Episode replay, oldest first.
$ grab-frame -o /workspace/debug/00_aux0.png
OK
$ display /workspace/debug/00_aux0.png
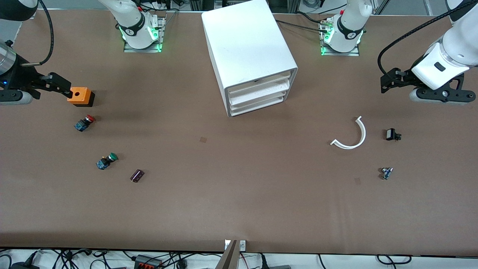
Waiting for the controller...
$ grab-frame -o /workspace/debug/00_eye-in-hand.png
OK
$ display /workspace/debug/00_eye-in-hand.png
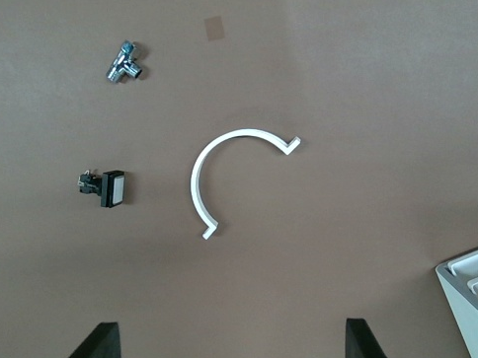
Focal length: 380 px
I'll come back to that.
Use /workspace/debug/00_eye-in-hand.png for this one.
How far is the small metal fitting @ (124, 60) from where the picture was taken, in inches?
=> 20.8
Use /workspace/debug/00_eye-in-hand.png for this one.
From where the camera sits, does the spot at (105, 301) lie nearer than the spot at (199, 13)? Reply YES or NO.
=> NO.
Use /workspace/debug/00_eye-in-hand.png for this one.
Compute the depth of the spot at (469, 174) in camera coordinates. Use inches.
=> 21.0
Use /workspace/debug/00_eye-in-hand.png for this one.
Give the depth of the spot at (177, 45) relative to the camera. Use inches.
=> 21.0
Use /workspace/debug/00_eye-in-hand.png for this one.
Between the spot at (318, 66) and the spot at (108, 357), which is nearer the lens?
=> spot at (108, 357)
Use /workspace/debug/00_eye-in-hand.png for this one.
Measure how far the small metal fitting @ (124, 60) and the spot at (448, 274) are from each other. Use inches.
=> 21.5
